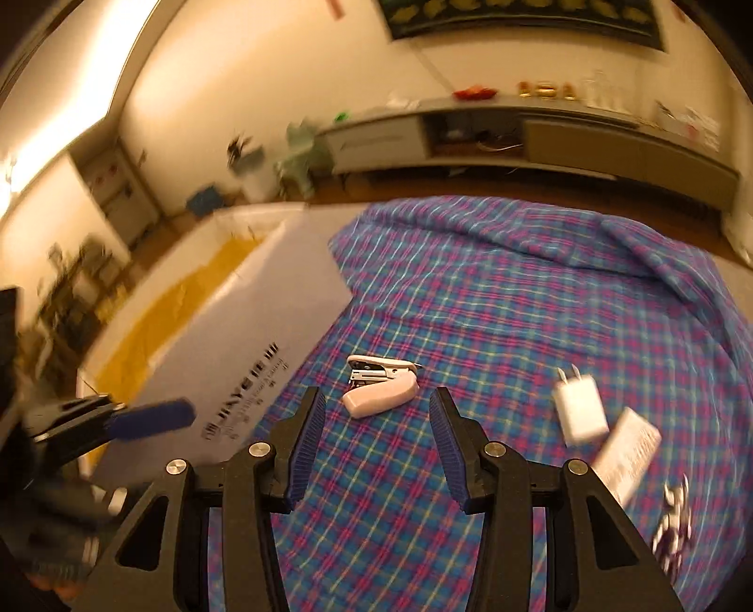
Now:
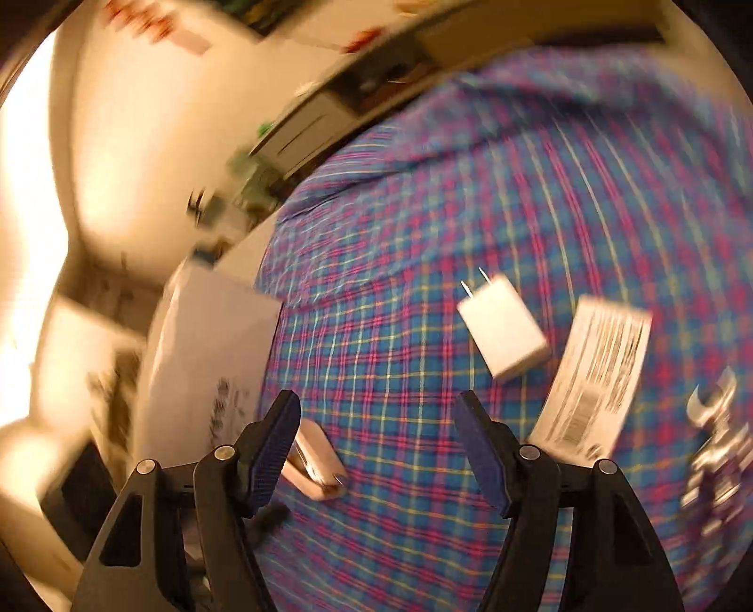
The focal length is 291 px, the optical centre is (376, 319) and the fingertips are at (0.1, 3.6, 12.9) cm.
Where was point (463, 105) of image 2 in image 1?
[589, 235]
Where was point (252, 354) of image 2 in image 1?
[310, 331]
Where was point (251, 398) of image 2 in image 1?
[287, 373]
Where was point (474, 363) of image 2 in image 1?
[548, 426]
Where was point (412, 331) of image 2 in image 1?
[507, 386]
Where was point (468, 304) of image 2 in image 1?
[564, 387]
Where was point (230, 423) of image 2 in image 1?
[259, 389]
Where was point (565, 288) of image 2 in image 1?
[616, 399]
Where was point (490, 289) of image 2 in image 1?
[580, 383]
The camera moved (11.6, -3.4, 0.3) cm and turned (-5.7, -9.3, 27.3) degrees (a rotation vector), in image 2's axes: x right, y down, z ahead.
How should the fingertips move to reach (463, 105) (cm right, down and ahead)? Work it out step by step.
In image 1: (589, 235)
Lens distortion: too large to triangulate
Depth ≈ 18.9 cm
Right of the camera ≈ 7.4 cm
Down from the camera ≈ -18.2 cm
From the fingertips = (right, down, depth) - fingertips = (7.4, -18.2, 18.9) - (0.1, 3.6, 12.9) = (7.3, -21.8, 6.0) cm
Between the fingers? no
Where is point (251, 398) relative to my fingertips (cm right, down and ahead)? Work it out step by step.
In image 1: (287, 373)
Lens distortion: too large to triangulate
Depth ≈ 27.9 cm
Right of the camera ≈ -13.3 cm
Down from the camera ≈ 8.4 cm
From the fingertips = (right, down, depth) - fingertips = (-13.3, 8.4, 27.9) - (0.1, 3.6, 12.9) = (-13.4, 4.8, 15.0) cm
Between the fingers? no
